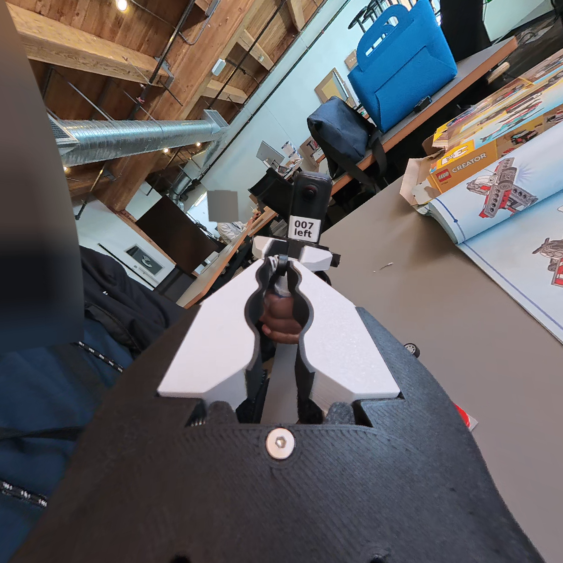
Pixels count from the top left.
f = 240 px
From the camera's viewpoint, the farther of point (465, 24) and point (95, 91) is point (95, 91).
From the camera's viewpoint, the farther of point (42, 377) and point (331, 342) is point (42, 377).
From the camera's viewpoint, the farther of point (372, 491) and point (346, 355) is point (346, 355).
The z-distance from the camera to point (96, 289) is 345 millimetres.
